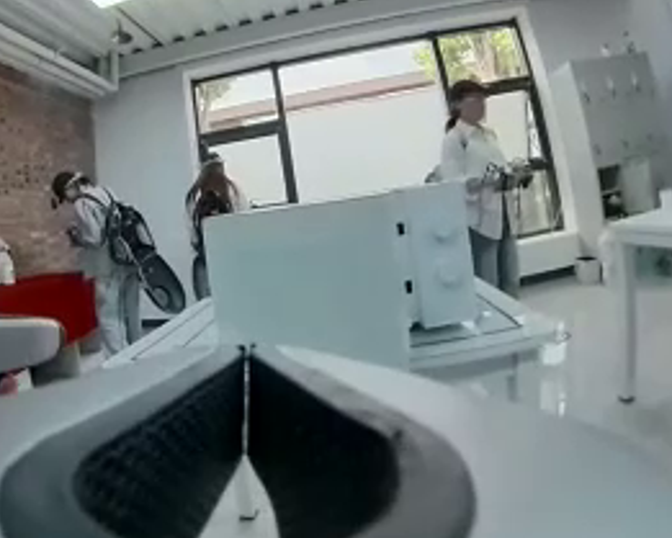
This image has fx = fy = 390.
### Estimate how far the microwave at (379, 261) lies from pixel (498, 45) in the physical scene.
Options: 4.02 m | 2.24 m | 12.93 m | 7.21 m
4.02 m

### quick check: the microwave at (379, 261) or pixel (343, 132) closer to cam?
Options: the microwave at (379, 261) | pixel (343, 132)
the microwave at (379, 261)

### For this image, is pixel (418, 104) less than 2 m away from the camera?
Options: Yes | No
No

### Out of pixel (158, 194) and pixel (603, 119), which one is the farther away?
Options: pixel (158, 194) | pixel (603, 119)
pixel (158, 194)

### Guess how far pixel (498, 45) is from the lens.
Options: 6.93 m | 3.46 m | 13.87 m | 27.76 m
3.46 m

